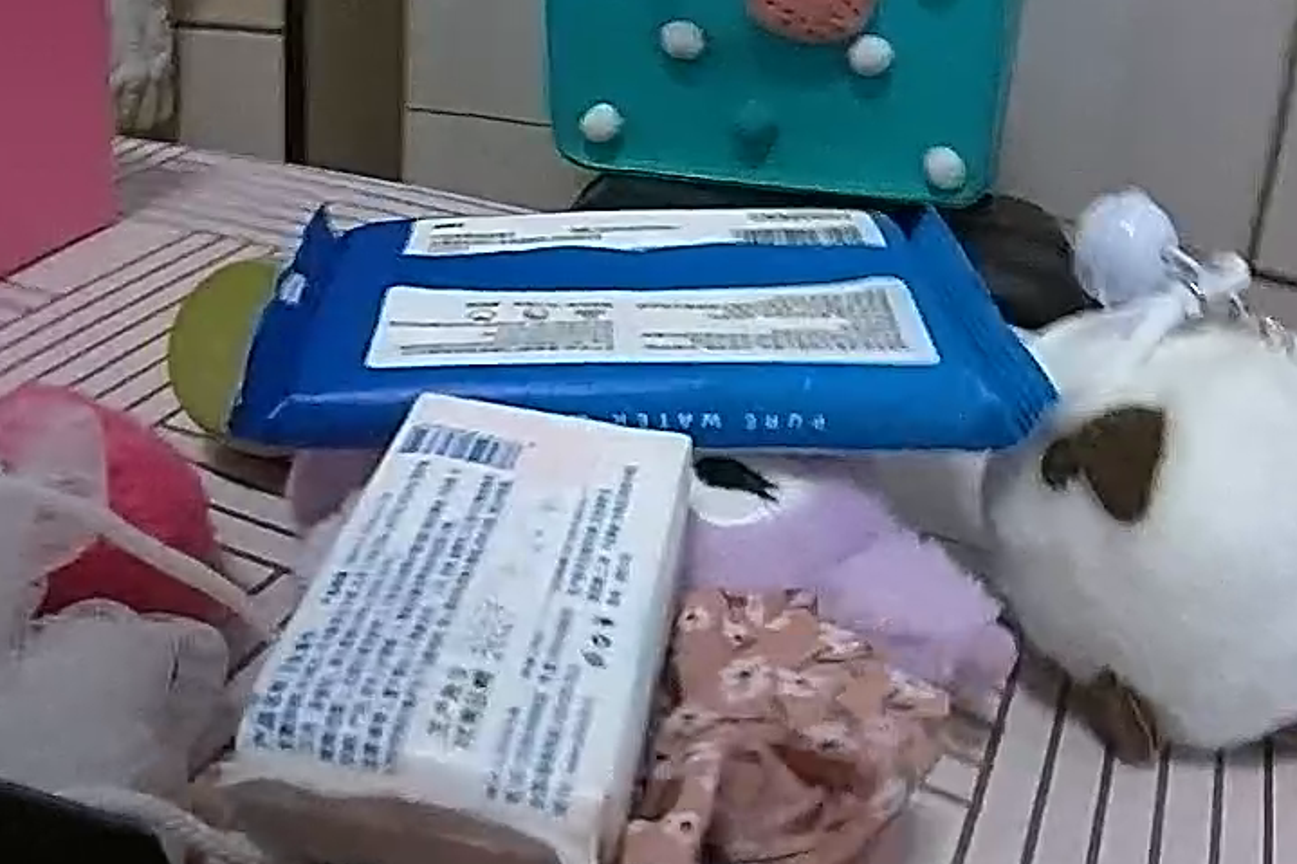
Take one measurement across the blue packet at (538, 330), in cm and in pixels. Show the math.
Real span ≈ 12.8 cm
Edge pixels: (257, 330), (1009, 330)
Span in the image = 1009 - 257 = 752 px
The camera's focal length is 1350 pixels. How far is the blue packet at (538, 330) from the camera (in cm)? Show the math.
Distance from the camera = focal length × real span / span in the image = 1350 × 12.8 / 752 = 23.0 cm
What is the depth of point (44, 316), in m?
0.329
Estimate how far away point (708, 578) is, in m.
0.205
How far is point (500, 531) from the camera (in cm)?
17.2
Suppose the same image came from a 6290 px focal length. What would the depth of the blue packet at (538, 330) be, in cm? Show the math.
Distance from the camera = focal length × real span / span in the image = 6290 × 12.8 / 752 = 107.1 cm
